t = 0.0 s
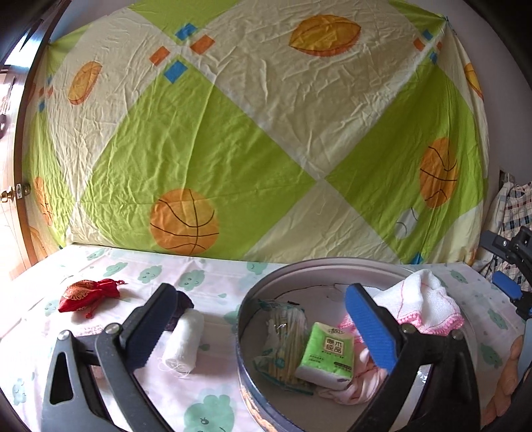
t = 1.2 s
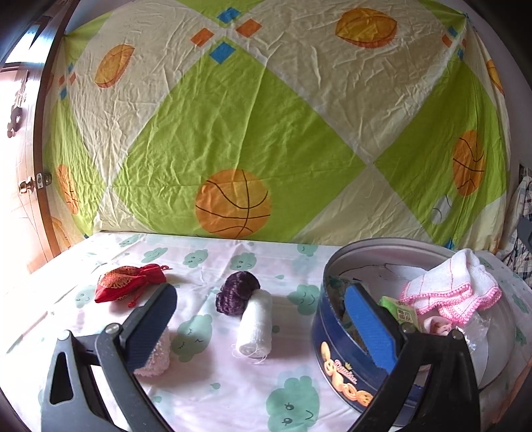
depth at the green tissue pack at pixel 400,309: 0.164 meters
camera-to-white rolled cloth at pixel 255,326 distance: 0.178 meters
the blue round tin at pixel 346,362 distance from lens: 0.117 meters
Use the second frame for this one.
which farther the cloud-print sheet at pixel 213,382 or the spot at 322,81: the spot at 322,81
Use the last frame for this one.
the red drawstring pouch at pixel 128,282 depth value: 0.240 meters
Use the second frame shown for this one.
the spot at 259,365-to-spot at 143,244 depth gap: 0.251 meters
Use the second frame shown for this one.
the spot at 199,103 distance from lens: 0.300 meters
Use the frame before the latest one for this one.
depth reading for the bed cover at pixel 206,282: 0.337 meters
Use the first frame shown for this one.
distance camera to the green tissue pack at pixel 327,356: 0.147 meters
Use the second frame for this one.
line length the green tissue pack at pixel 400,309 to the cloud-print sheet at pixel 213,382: 0.201 meters
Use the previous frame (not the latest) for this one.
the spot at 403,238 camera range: 0.362 meters
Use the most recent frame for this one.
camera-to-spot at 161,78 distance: 0.284 meters
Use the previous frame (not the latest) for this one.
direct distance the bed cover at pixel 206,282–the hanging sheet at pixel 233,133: 0.256 meters
